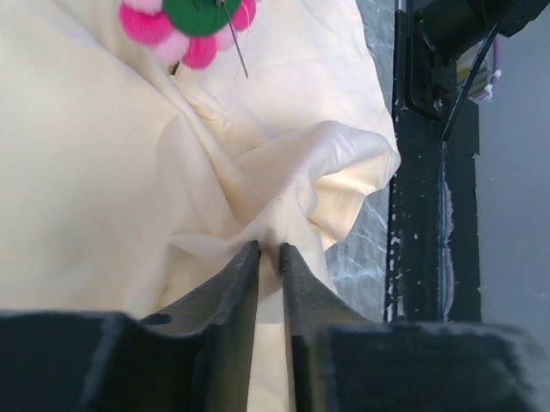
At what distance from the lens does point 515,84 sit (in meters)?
0.48

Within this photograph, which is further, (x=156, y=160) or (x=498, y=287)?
(x=498, y=287)

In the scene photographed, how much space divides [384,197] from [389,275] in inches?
2.67

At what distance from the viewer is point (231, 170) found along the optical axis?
0.740ft

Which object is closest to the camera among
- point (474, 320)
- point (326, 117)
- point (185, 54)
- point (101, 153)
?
point (185, 54)

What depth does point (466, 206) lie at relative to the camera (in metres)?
0.37

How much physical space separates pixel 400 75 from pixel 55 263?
0.34m

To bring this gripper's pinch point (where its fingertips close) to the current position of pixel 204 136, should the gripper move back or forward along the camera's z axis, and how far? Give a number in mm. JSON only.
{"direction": "forward", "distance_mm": 79}

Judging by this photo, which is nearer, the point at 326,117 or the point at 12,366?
the point at 12,366

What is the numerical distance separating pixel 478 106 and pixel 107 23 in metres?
0.39

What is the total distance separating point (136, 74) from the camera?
9.08 inches

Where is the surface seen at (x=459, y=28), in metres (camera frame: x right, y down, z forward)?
(0.181, -0.174, 0.357)

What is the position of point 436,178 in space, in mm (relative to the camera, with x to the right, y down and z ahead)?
(161, -27, 364)

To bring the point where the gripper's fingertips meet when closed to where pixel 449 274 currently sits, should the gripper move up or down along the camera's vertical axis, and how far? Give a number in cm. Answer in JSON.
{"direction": "down", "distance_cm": 4.5}

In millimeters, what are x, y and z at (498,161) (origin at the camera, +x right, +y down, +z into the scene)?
(260, -51, 420)

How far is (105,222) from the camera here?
0.22 meters

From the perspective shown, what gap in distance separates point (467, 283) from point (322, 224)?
0.18 metres

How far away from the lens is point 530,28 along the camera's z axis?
0.53 metres

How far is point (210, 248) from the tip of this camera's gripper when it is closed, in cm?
3.6

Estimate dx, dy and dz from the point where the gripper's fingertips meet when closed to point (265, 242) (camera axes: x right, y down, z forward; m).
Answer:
(-0.002, -0.004, -0.003)

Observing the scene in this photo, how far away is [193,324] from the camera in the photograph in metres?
0.07

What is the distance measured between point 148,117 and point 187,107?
0.03 meters

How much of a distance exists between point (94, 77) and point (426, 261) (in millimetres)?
299

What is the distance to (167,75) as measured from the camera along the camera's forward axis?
233 mm

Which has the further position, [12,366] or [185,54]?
[185,54]

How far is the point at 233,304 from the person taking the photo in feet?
0.28

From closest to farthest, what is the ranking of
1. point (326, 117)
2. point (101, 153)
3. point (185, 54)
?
1. point (185, 54)
2. point (101, 153)
3. point (326, 117)
